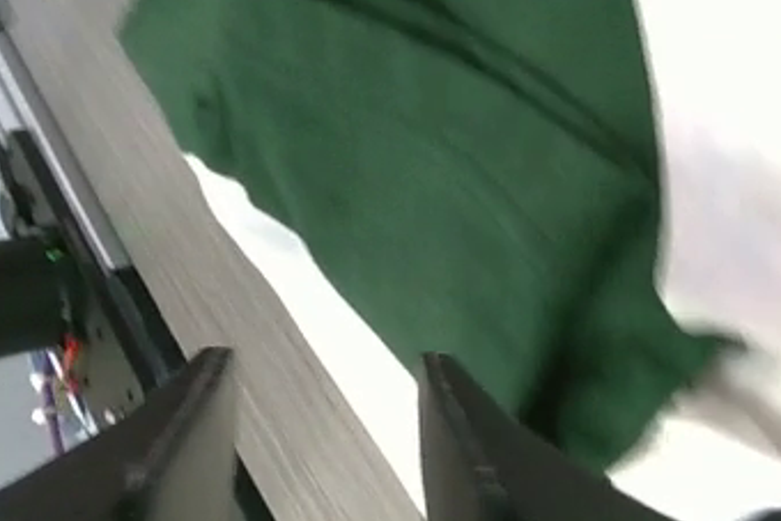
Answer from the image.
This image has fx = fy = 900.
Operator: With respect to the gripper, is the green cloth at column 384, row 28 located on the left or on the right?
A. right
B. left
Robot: A. right
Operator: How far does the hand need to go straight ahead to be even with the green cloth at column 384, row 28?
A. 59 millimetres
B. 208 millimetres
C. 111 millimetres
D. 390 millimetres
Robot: C. 111 millimetres
